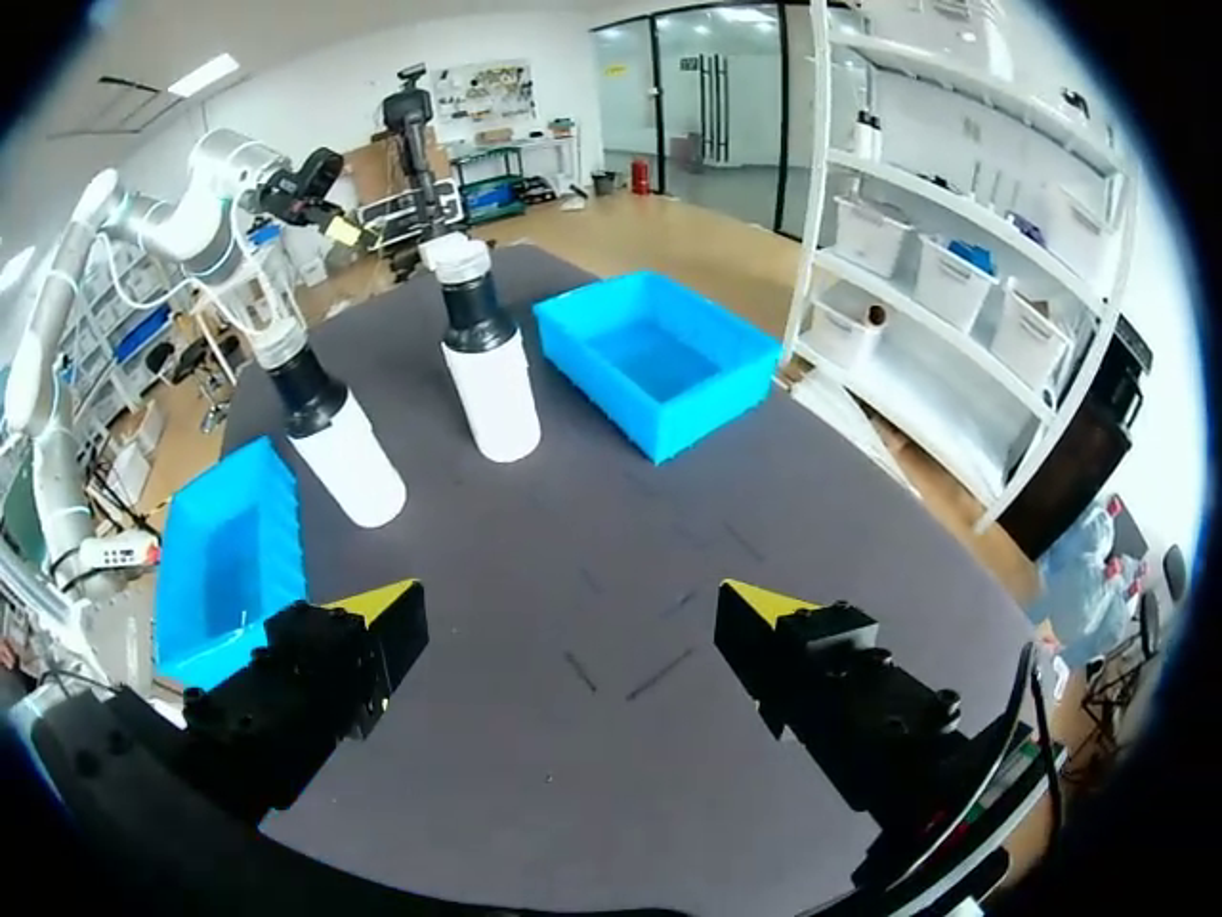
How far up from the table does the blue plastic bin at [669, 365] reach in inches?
2.8 in
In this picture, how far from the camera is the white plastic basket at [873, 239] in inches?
38.9 in
